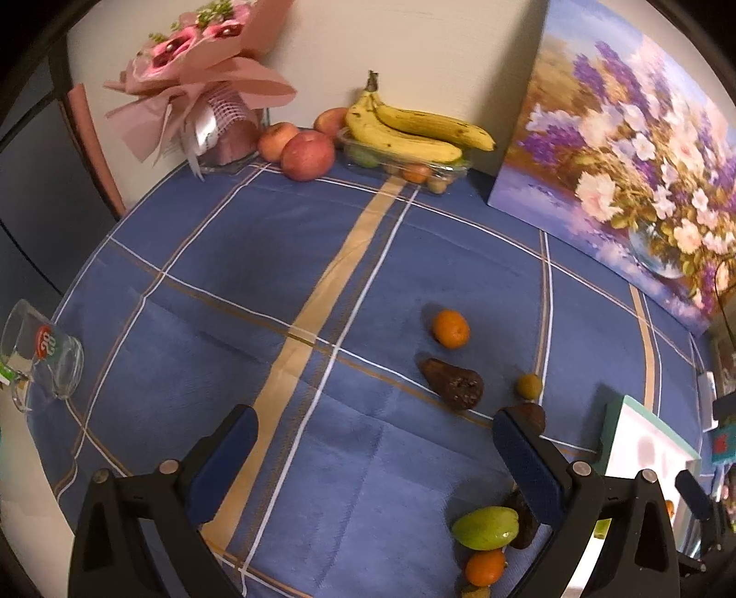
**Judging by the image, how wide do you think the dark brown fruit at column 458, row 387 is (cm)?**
approximately 2.9cm

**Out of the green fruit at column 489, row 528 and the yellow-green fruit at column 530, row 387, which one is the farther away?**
the yellow-green fruit

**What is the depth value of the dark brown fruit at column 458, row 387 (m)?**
approximately 0.211m

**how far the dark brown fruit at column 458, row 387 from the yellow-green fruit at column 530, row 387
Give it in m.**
approximately 0.073m

